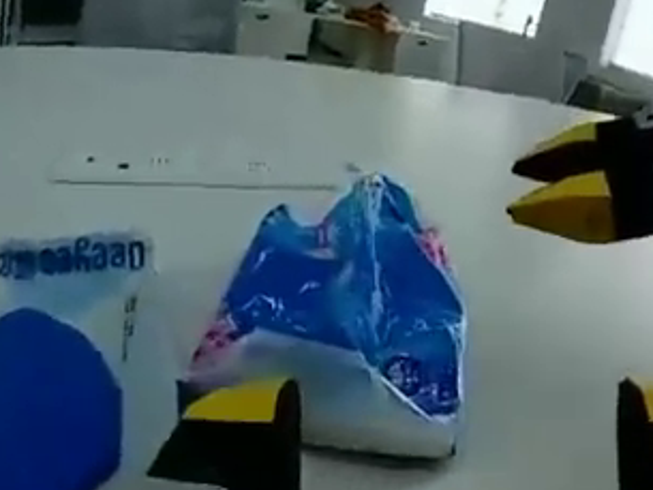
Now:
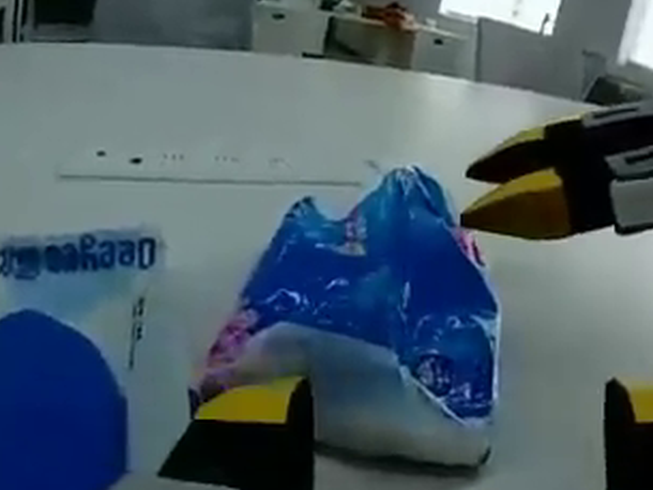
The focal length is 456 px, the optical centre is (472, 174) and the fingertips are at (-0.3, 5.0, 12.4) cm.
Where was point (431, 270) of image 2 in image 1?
[398, 275]
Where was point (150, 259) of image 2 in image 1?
[140, 261]
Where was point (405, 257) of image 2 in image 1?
[373, 263]
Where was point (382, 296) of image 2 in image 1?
[351, 300]
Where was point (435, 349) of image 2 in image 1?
[404, 351]
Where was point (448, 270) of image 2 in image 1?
[415, 275]
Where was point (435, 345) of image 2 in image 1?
[404, 347]
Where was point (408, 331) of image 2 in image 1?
[378, 333]
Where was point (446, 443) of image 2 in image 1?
[415, 439]
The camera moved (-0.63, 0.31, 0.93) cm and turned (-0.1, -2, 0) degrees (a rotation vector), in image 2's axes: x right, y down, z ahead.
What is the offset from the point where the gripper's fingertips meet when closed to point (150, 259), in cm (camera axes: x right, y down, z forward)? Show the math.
Match in image 1: (140, 261)
Lens distortion: too large to triangulate
Depth ≈ 15.8 cm
Right of the camera ≈ -13.8 cm
Down from the camera ≈ 3.7 cm
Offset = (right, down, depth) - fingertips = (-13.8, 3.7, 15.8) - (-0.3, 5.0, 12.4) = (-13.5, -1.3, 3.4) cm
If I closed now, would that point be between the fingertips? no
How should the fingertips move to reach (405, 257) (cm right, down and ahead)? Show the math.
Match in image 1: (373, 263)
Lens distortion: too large to triangulate
Depth ≈ 16.9 cm
Right of the camera = (x - centre x) × depth / focal length = (405 - 472) × 16.9 / 456 = -2.5 cm
Down from the camera = (y - centre y) × depth / focal length = (257 - 174) × 16.9 / 456 = 3.1 cm
Offset = (right, down, depth) - fingertips = (-2.5, 3.1, 16.9) - (-0.3, 5.0, 12.4) = (-2.2, -1.9, 4.5) cm
If I closed now, would that point be between the fingertips? no
